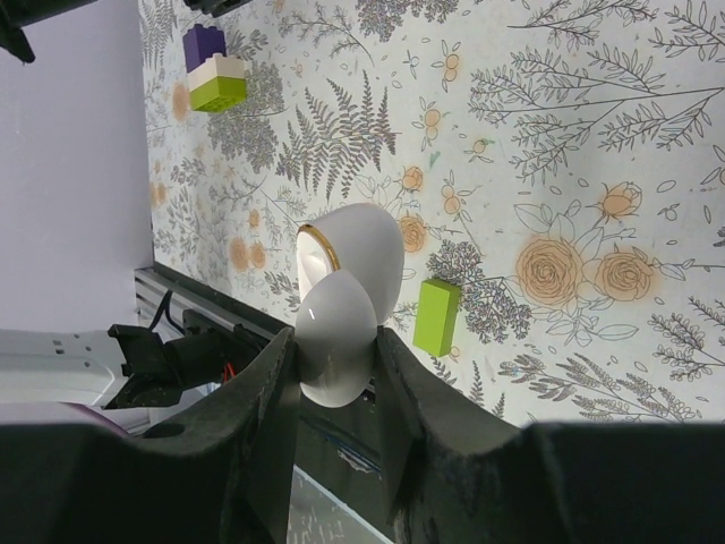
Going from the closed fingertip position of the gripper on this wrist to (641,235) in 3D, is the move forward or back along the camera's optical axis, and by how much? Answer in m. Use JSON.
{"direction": "forward", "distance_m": 0.105}

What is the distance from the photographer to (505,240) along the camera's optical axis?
309 mm

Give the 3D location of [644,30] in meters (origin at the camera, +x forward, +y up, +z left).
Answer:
(0.240, 0.116, -0.135)

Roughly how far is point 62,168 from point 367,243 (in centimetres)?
74.0

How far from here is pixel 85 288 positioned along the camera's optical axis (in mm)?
770

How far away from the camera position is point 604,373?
0.906 ft

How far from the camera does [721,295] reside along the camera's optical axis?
23.3 cm

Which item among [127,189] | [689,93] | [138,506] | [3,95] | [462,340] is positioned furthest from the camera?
[127,189]

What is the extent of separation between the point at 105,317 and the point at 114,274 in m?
0.075

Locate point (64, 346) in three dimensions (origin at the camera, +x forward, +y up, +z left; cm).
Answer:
(44.4, -7.0, 28.0)

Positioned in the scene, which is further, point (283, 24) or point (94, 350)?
point (94, 350)

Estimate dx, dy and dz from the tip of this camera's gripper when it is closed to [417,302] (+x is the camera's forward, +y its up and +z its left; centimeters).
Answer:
(21.8, -0.2, -4.8)

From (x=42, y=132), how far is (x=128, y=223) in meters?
0.182

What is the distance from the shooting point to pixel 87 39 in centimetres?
69.9

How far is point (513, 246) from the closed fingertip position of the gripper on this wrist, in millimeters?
189

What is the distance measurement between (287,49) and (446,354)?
300 millimetres

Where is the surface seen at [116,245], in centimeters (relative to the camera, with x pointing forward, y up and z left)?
(79.0, 4.4, 40.8)

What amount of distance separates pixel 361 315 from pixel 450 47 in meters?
0.253

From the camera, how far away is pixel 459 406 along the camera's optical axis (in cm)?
8.7

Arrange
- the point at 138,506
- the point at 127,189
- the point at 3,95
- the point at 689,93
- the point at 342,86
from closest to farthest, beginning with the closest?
1. the point at 138,506
2. the point at 689,93
3. the point at 342,86
4. the point at 3,95
5. the point at 127,189

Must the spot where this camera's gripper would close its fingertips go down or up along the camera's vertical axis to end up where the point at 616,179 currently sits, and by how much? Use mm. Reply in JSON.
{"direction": "up", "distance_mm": 68}

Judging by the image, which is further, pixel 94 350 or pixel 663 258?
pixel 94 350

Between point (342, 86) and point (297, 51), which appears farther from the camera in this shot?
point (297, 51)

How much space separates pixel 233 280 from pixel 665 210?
1.449 feet

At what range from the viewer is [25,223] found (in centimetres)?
69.3

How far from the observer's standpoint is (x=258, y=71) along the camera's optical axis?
473 mm

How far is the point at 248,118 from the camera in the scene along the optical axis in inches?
19.59
